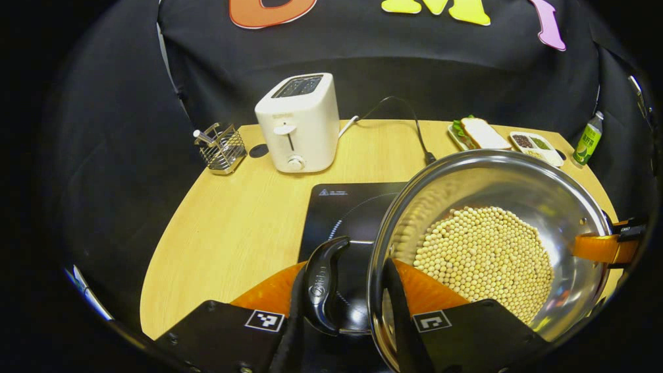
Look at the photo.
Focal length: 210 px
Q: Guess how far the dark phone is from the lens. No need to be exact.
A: I don't see the dark phone anywhere in the frame.
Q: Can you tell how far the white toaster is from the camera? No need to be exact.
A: Approx. 30 centimetres
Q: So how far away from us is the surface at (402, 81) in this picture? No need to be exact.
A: Approx. 49 centimetres
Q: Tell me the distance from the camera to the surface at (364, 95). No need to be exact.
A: Approx. 54 centimetres
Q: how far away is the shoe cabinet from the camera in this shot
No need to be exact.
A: No shoe cabinet in view, so I can't say.
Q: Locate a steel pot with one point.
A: (529, 190)
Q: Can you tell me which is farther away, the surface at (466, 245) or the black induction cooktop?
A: The black induction cooktop
